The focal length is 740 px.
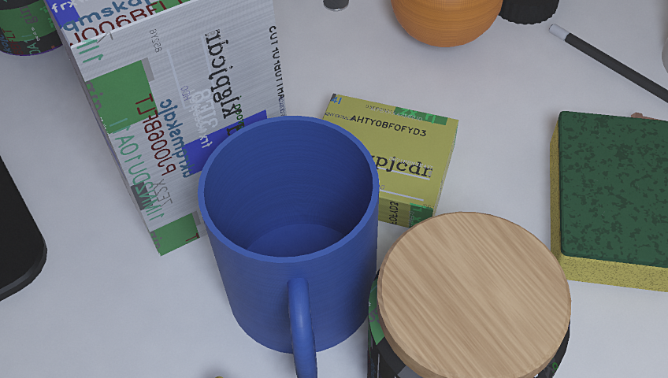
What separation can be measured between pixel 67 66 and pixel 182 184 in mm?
199

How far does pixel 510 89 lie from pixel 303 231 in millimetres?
187

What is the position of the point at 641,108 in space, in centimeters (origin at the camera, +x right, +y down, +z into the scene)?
(21.2, -5.6, 51.2)

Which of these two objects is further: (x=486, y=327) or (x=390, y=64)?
(x=390, y=64)

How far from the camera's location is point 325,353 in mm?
414

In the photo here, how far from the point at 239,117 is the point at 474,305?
0.541 ft

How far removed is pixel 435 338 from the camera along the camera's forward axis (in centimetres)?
30.4

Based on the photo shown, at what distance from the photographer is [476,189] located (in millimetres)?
476

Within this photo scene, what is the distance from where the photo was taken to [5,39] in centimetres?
54.2

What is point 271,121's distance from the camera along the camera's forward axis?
0.38 meters

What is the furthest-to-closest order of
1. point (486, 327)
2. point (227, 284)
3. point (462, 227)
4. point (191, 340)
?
point (191, 340)
point (227, 284)
point (462, 227)
point (486, 327)

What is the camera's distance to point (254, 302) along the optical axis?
0.37m

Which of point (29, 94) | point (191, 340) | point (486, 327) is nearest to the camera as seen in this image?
point (486, 327)

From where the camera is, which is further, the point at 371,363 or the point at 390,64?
the point at 390,64

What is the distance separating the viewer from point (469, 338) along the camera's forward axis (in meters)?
0.30

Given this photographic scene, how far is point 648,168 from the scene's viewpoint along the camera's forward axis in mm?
441

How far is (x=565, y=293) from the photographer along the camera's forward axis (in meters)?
0.31

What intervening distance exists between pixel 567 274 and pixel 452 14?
190 mm

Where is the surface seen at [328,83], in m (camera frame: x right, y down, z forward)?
(-0.004, -0.076, 0.534)

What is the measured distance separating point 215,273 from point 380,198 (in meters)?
0.11

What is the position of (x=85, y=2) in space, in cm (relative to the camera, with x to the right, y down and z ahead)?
(-11.0, -8.2, 32.9)

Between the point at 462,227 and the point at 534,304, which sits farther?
the point at 462,227

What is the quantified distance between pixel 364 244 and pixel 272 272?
47 millimetres
